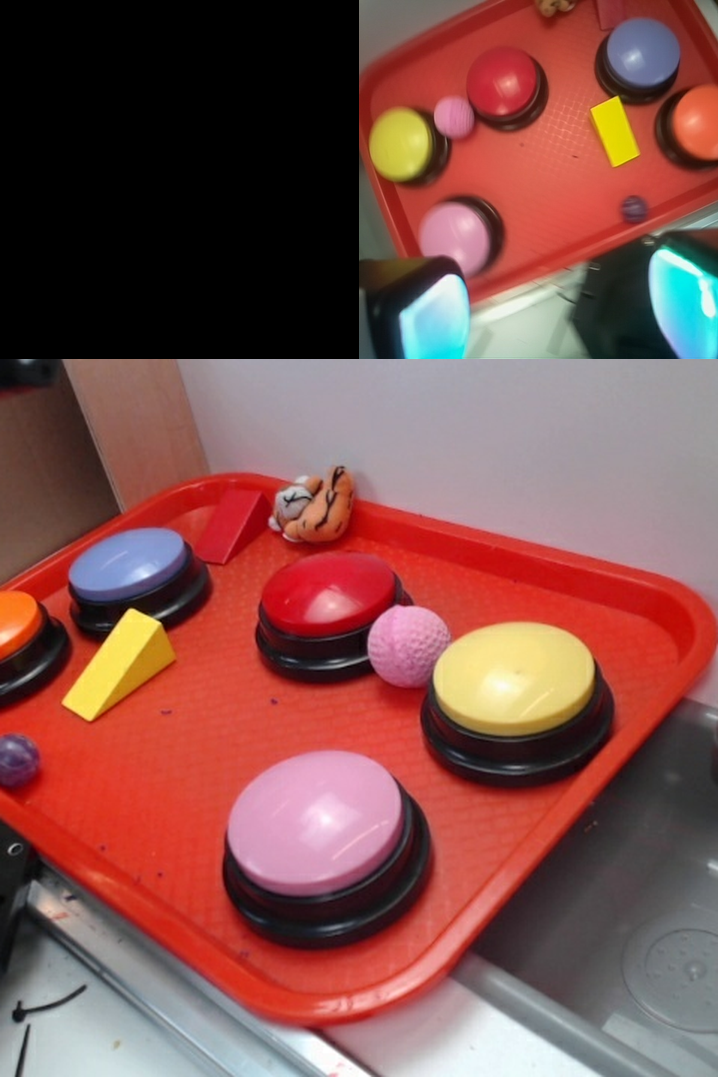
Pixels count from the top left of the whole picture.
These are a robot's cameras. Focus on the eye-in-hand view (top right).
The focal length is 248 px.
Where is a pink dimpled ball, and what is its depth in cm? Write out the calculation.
Location: (455, 116)
Edges: (453, 96), (453, 139)
Size in pixels = 139 - 96 = 43 px
Real size ~ 4.4 cm
Distance from the camera = focal length * real size / size in pixels = 248 * 4.4 / 43 = 25.4 cm
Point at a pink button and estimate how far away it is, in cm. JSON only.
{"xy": [455, 238], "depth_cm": 23.4}
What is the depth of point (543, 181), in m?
0.265
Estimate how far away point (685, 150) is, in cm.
23.0
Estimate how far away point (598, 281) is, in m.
0.246
